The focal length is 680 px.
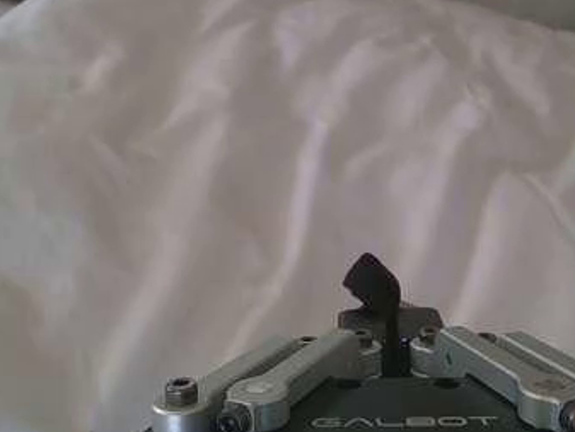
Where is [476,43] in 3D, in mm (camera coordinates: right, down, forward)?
(299, -272, 1026)

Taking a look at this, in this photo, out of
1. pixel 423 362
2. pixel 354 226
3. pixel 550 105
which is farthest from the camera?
pixel 550 105

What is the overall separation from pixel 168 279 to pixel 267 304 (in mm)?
52

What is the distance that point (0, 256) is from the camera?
0.317 metres

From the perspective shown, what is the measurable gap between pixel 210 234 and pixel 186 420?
0.843 ft

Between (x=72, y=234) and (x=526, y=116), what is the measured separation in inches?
21.15

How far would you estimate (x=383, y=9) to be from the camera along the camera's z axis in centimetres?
104.5

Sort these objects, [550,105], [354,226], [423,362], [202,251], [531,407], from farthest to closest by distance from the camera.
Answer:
[550,105]
[354,226]
[202,251]
[423,362]
[531,407]

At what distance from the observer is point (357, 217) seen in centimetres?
44.6

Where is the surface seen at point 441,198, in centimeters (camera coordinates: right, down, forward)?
(11.3, -1.3, 48.8)

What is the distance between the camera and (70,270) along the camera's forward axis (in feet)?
1.078

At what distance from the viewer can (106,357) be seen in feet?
0.966

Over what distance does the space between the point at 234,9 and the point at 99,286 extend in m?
0.625

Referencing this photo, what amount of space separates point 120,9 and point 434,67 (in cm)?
36.3

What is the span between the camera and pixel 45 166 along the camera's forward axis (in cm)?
38.5

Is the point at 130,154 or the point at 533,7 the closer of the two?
the point at 130,154

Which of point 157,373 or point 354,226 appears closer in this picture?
point 157,373

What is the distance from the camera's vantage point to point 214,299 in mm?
346

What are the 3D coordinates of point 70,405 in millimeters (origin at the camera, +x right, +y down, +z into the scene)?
(-82, 72, 270)

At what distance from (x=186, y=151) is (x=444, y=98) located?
1.132 ft

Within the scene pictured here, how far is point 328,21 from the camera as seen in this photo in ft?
2.964

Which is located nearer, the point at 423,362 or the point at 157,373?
the point at 423,362

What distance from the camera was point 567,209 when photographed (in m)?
0.511
